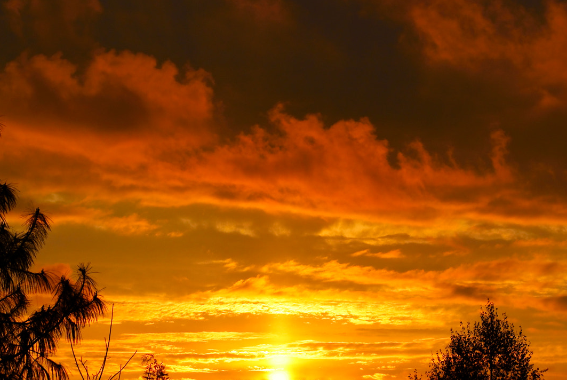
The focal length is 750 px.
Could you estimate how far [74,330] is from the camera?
65.3ft

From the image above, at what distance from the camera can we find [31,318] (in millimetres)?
19577

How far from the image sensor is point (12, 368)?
61.9 ft

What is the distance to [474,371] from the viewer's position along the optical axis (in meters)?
46.9

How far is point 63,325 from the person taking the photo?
19818mm

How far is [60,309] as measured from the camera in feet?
64.9

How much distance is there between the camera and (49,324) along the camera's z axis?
19.6 metres

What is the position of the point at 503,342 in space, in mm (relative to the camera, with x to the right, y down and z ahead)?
(14092, 9774, 47669)

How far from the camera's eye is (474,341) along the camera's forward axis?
1896 inches

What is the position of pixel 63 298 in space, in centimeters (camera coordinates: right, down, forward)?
(-587, 288, 1988)

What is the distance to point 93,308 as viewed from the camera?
65.4ft
